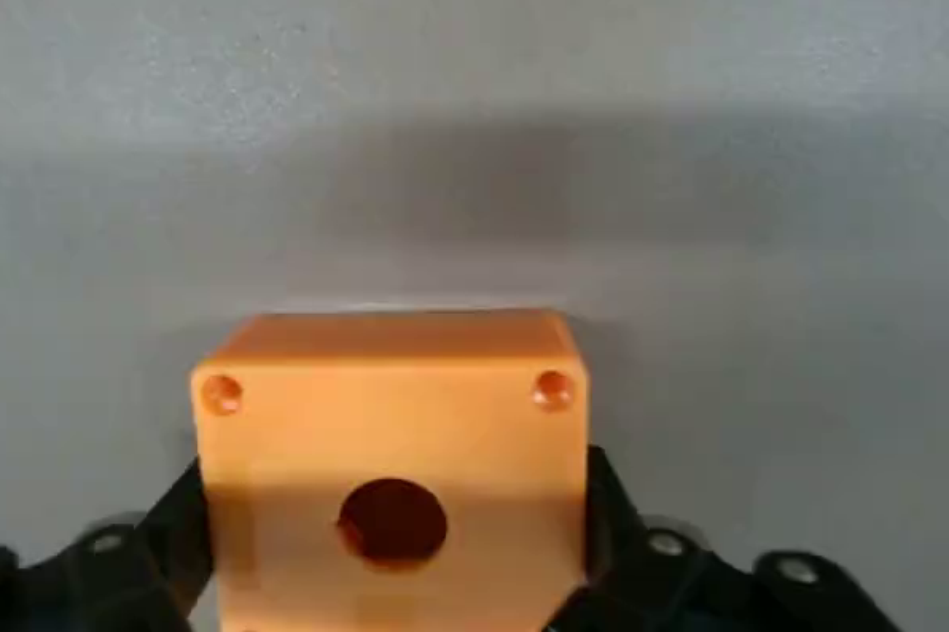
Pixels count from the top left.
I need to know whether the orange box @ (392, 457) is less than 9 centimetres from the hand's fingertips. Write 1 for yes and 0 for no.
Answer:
1
